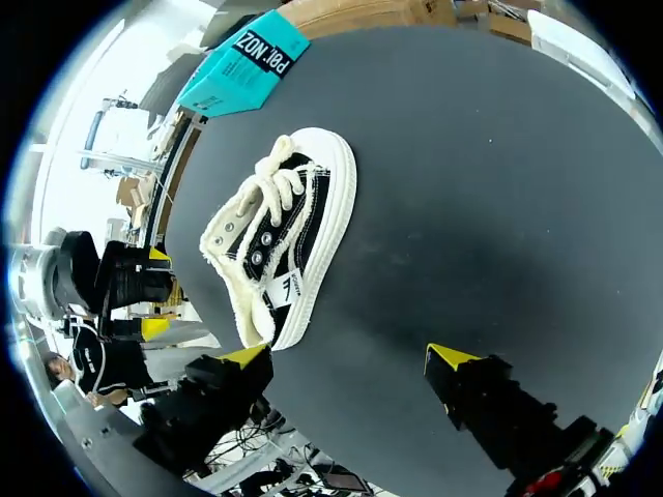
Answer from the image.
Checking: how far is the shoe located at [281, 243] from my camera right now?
approximately 18.3 centimeters

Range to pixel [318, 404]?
approximately 23.1 centimeters

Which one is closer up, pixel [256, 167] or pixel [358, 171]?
pixel [256, 167]

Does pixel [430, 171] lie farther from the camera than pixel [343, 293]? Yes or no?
no

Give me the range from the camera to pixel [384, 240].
approximately 20.9 centimeters

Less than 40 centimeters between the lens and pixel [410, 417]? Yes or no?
yes

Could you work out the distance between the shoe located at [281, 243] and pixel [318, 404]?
approximately 20.1 centimeters

